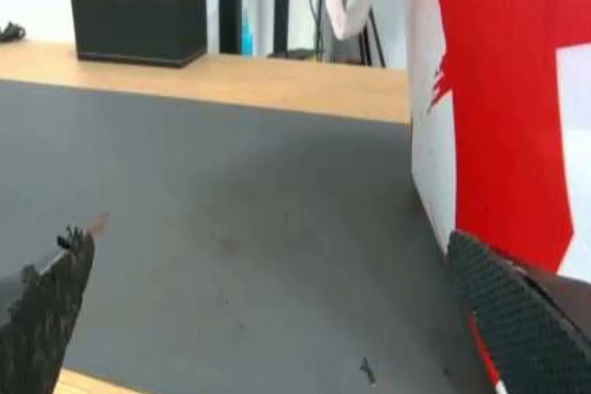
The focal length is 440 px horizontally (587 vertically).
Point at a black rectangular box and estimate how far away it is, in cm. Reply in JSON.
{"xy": [129, 20], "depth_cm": 71.8}
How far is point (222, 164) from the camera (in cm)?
43.5
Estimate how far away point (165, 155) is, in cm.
45.4
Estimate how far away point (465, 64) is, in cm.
20.7
